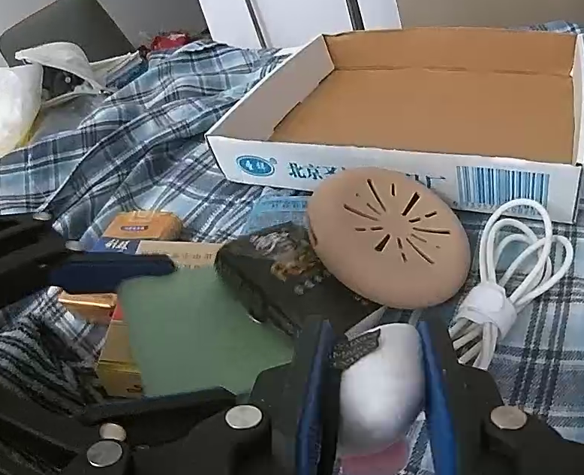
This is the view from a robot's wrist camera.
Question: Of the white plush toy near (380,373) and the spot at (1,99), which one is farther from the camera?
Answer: spot at (1,99)

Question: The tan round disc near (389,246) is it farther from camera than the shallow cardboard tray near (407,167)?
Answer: nope

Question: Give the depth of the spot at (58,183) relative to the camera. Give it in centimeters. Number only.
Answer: 41.2

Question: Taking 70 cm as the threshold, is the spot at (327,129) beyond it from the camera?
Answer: nope

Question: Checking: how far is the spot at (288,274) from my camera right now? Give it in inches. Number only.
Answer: 7.6

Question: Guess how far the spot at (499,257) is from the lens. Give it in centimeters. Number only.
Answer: 21.0

